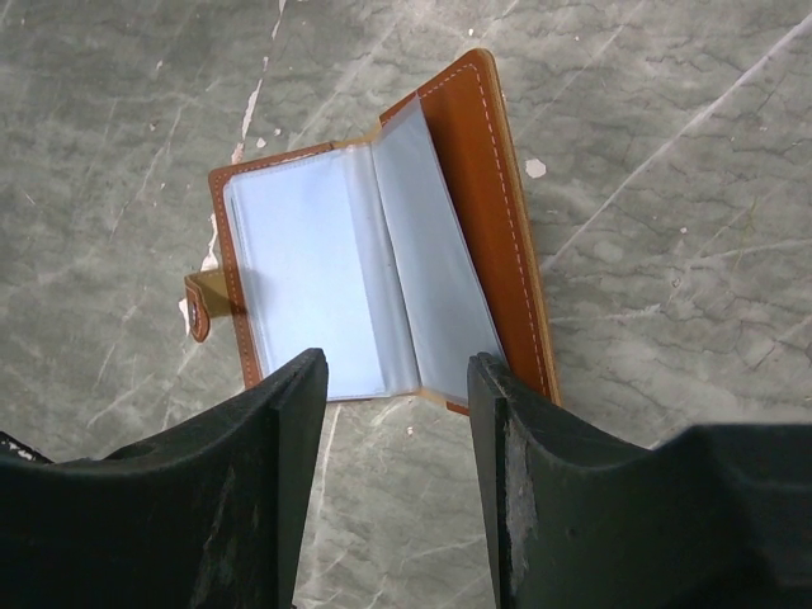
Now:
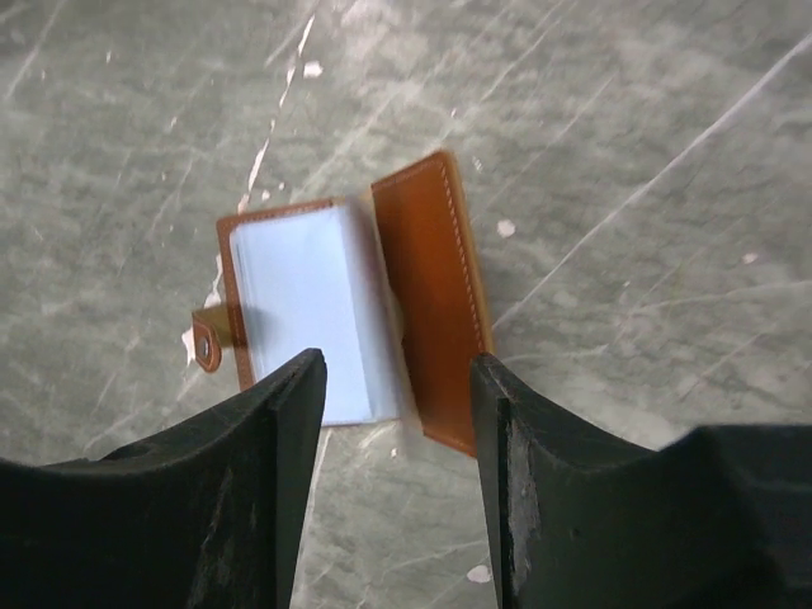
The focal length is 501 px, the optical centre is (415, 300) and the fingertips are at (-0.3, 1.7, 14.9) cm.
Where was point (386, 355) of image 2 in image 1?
[400, 322]
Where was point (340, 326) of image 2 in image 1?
[348, 290]
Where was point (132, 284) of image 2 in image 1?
[126, 249]
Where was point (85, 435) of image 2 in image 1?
[88, 411]
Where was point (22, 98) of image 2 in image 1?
[3, 48]
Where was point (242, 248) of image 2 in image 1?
[238, 203]
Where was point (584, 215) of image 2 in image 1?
[630, 147]
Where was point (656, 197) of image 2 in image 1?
[722, 121]
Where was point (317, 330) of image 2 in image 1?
[322, 294]
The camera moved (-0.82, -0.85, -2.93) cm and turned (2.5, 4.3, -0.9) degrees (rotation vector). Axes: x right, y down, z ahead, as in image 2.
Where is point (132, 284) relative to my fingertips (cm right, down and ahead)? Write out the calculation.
Match in image 1: (126, 249)
Lens distortion: small
With the camera's turn undone = (126, 249) rotated by (-2.5, -4.3, 0.9) degrees = (75, 264)
Disparity in x = 75 - 132 = -57 px
Pixels from centre = 75 - 415 = -340 px
Depth = (focal length · move right - pixels from centre · move ahead) / disparity = (501 · (-0.82) - (-340) · (-2.93)) / (-57) = (-410.82 - 996.2) / (-57) = -1407.02 / (-57) = 24.7 cm
Right of the camera = (x - centre x) · depth / focal length = (132 - 415) · 24.7 / 501 = -14.0 cm
Down from the camera = (y - centre y) · depth / focal length = (284 - 300) · 24.7 / 501 = -0.8 cm
Offset = (right, down, depth) - fingertips = (-14.0, -0.8, 24.7) - (-0.3, 1.7, 14.9) = (-13.7, -2.5, 9.8) cm
If I closed now, would that point be between the fingertips? no
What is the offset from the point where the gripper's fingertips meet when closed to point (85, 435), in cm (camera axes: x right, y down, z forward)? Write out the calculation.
Match in image 1: (88, 411)
Lens distortion: small
With the camera's turn undone = (88, 411) rotated by (-2.5, -4.3, 0.9) degrees = (25, 435)
Disparity in x = 25 - 85 = -60 px
Pixels from centre = 25 - 415 = -390 px
Depth = (focal length · move right - pixels from centre · move ahead) / disparity = (501 · (-0.82) - (-390) · (-2.93)) / (-60) = (-410.82 - 1142.7) / (-60) = -1553.52 / (-60) = 25.9 cm
Right of the camera ≈ -17.3 cm
Down from the camera ≈ 7.0 cm
Offset = (right, down, depth) - fingertips = (-17.3, 7.0, 25.9) - (-0.3, 1.7, 14.9) = (-17.0, 5.3, 11.0) cm
If I closed now, would that point be between the fingertips? no
